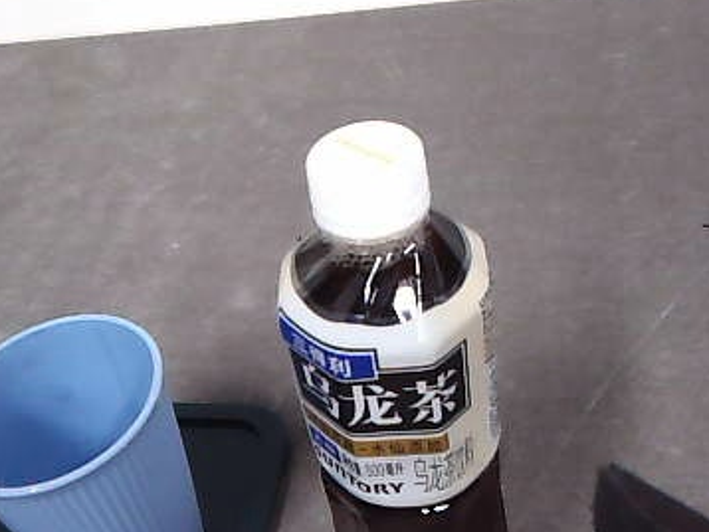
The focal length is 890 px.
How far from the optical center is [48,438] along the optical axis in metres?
0.354

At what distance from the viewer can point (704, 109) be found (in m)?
0.555

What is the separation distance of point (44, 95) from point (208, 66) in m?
0.133

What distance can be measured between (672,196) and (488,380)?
0.291 metres

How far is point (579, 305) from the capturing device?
0.451 meters

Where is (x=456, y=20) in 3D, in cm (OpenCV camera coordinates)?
(7.6, -18.5, 68.5)

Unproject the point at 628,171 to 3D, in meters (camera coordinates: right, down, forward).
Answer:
(0.155, -0.054, 0.523)

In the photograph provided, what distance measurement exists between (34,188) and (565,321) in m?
0.367

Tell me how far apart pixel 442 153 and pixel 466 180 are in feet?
0.108

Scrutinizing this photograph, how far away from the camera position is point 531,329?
1.458ft

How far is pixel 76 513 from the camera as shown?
291 mm

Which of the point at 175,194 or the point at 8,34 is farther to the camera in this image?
the point at 8,34

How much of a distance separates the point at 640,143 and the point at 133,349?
34.2cm

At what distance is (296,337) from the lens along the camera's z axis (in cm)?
23.7

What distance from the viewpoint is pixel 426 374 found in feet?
0.760

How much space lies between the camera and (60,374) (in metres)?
0.348

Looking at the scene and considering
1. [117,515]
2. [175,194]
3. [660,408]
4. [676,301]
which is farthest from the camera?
[175,194]

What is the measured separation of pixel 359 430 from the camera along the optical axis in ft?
0.808

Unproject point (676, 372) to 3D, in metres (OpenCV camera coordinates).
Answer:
(0.144, 0.048, 0.413)

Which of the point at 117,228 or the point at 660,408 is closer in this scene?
the point at 660,408

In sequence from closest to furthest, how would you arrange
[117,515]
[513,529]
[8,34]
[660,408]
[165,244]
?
[117,515], [513,529], [660,408], [165,244], [8,34]

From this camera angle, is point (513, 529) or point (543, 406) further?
point (543, 406)
